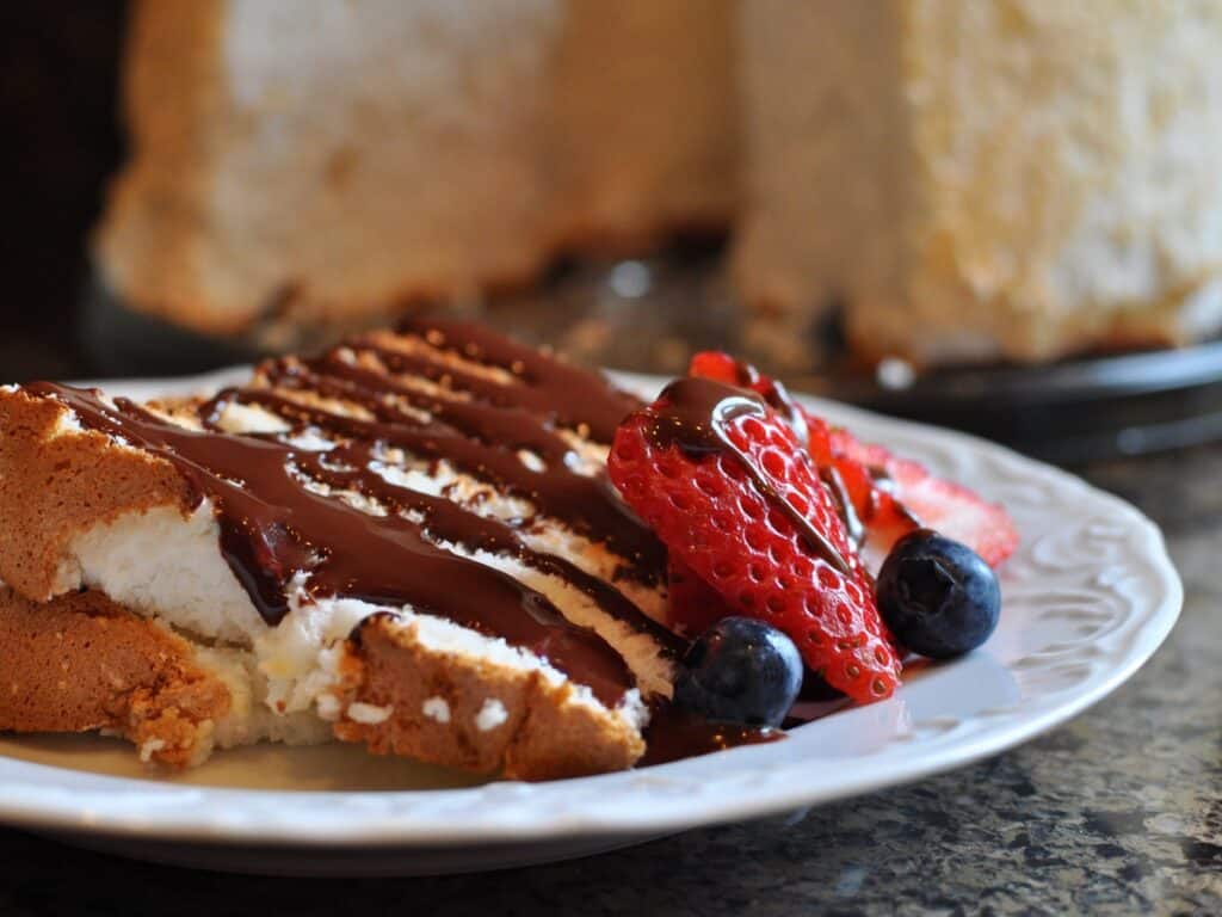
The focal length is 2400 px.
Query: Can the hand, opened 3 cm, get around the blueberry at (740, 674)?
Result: Yes.
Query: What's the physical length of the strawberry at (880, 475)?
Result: 4.4 cm.
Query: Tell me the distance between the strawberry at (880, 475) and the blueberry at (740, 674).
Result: 5.6 cm.
